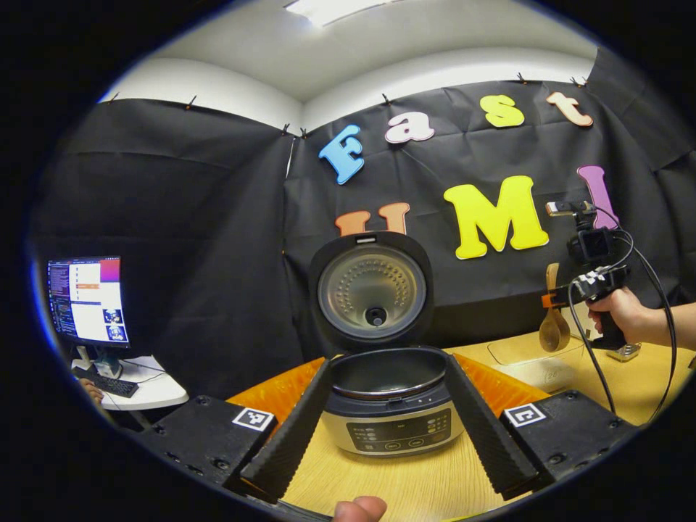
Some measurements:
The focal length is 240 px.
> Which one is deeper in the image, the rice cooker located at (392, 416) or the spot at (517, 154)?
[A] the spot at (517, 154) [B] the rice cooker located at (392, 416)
A
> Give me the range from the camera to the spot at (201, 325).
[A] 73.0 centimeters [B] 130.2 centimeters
A
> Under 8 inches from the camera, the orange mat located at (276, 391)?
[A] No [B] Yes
B
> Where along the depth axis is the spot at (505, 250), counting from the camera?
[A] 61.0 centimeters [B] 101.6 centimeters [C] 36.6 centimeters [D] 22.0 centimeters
A
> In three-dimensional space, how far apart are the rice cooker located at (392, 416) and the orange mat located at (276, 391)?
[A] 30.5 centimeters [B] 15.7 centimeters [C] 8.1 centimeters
B
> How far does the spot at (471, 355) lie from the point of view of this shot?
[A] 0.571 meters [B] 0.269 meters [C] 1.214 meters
A
